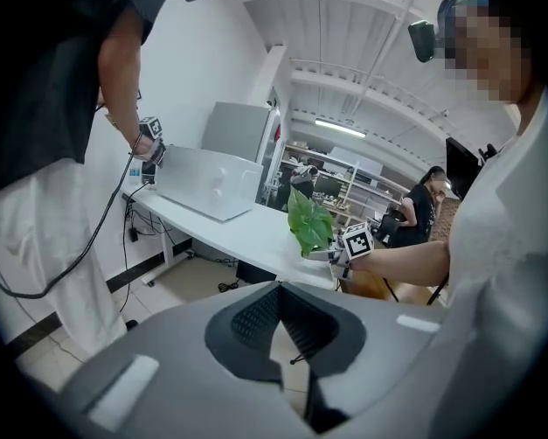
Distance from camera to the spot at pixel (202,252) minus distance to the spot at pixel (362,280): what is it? 83.7cm.
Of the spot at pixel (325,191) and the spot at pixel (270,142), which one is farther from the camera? The spot at pixel (325,191).
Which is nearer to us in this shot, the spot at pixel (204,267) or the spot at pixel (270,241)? The spot at pixel (270,241).
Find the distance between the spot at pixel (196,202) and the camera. 48.5cm.
